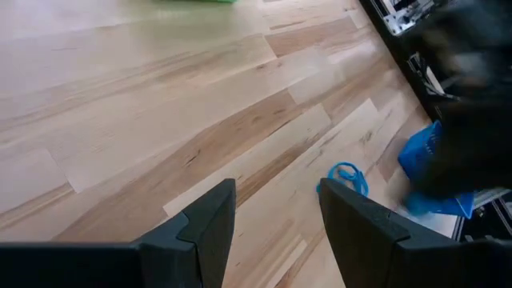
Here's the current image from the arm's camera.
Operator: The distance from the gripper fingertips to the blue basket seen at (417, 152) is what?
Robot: 17.0 in.
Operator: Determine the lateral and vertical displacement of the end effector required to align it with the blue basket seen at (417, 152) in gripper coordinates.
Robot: 10.5 in to the right / 4.3 in down.
